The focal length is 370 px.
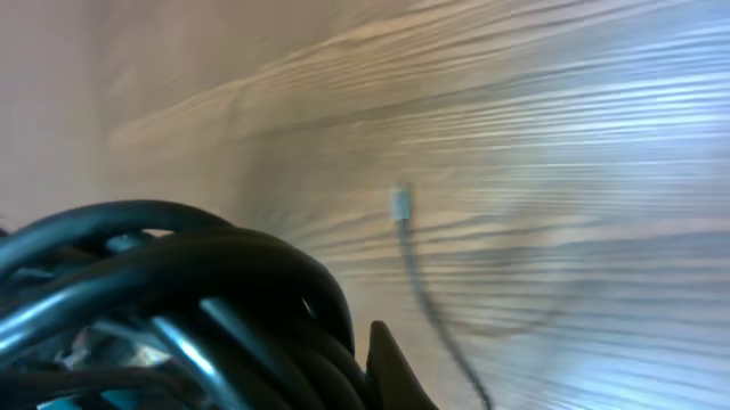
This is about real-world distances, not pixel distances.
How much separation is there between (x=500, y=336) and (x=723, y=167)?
16.0 centimetres

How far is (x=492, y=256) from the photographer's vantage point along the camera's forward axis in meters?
0.262

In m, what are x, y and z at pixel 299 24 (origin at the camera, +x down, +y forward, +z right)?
(-0.181, 0.373, -0.063)

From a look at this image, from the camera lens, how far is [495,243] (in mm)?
259

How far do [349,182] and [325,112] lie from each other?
7.4cm

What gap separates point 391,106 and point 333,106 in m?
0.068

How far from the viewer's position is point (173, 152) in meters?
0.584

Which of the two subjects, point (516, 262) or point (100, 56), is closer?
point (516, 262)

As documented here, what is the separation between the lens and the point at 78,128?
0.760 metres

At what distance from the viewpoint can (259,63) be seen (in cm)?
42.1

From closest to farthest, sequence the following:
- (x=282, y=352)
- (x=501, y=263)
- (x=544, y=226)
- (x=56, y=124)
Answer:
(x=282, y=352), (x=544, y=226), (x=501, y=263), (x=56, y=124)

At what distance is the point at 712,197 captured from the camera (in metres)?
0.185

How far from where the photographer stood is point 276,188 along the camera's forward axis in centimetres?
41.8

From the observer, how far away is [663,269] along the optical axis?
0.655ft

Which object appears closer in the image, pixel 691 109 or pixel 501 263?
pixel 691 109

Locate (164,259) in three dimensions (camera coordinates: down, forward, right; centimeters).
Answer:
(1.0, 6.4, -3.4)
